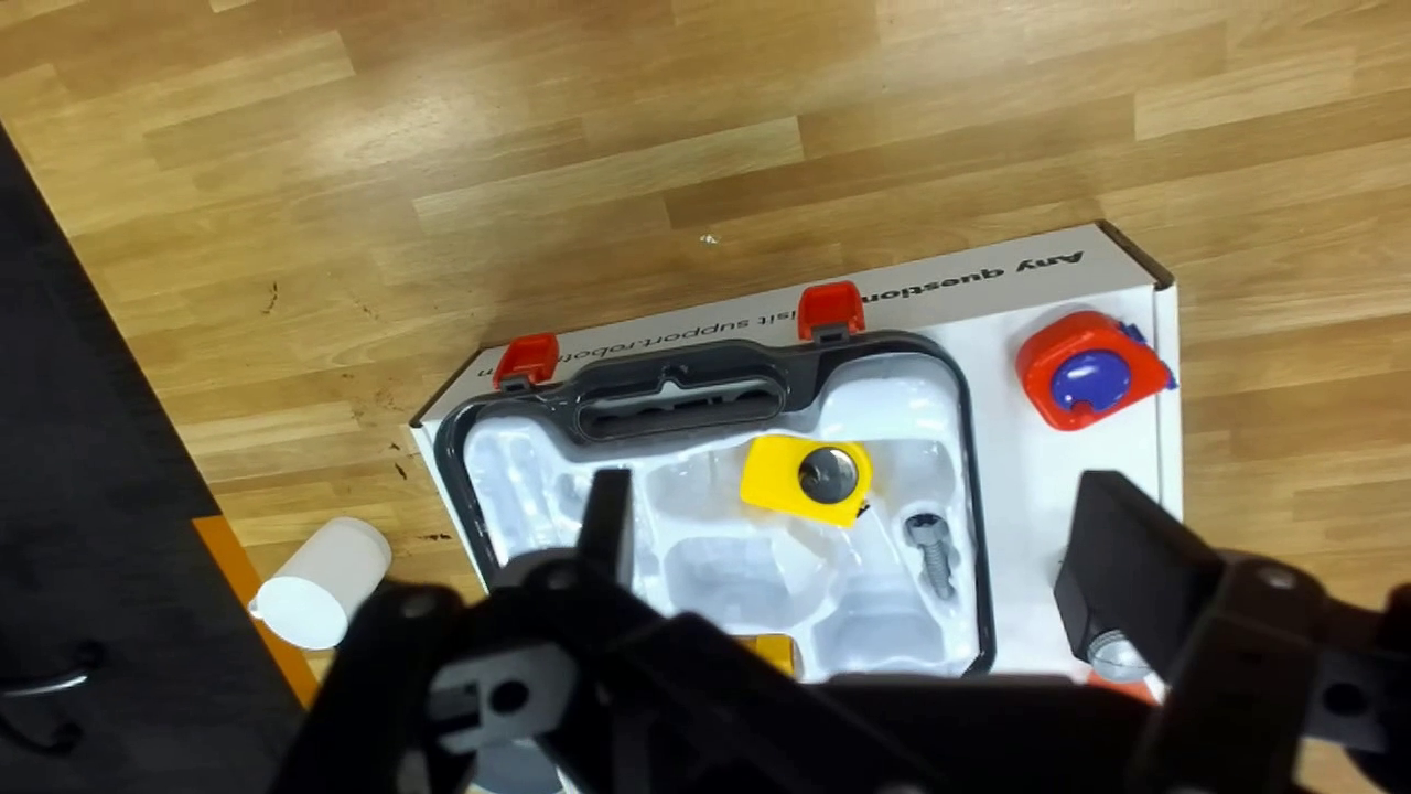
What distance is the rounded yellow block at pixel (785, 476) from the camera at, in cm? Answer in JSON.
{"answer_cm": 41.3}
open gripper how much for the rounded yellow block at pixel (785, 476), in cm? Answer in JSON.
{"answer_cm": 4.1}
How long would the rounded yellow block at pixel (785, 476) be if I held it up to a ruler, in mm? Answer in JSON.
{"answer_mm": 65}
